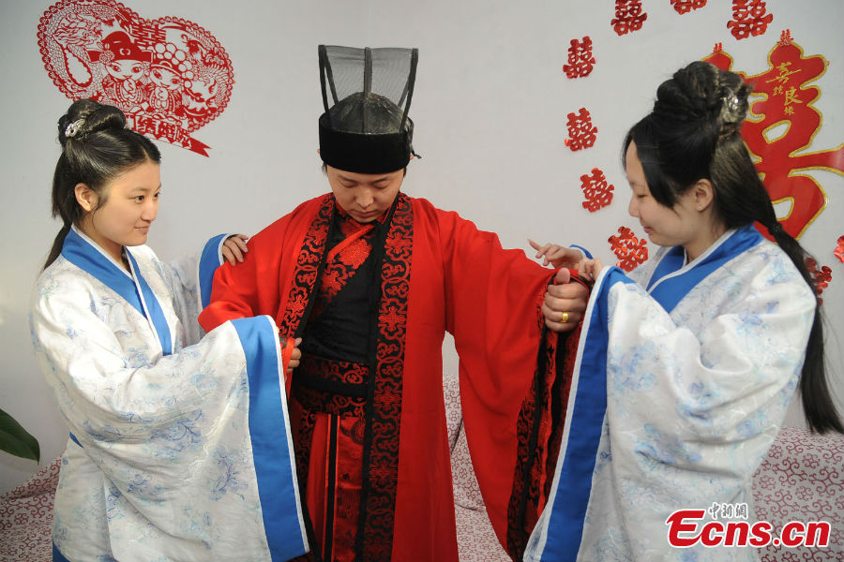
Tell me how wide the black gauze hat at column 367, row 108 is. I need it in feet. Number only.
0.6
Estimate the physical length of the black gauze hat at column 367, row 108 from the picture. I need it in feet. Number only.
0.9
